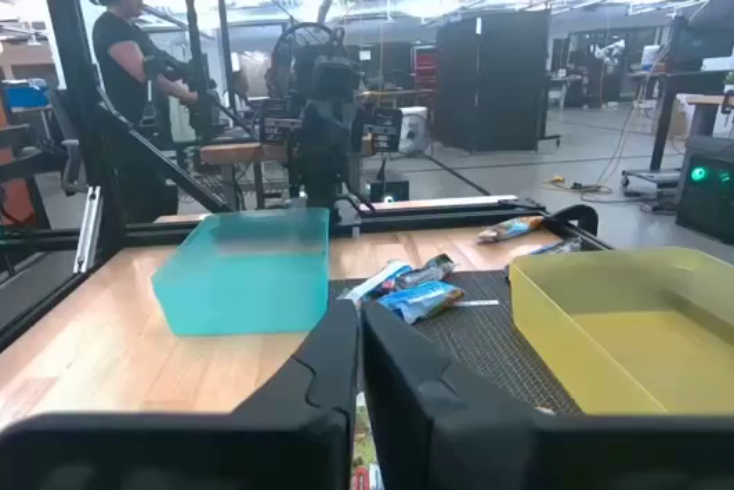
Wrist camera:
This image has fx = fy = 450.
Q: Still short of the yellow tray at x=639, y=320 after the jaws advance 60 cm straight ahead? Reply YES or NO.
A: NO
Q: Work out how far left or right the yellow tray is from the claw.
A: right by 30.3 cm
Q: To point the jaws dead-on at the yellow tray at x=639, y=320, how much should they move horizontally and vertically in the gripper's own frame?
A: right by 30.3 cm, then down by 16.6 cm
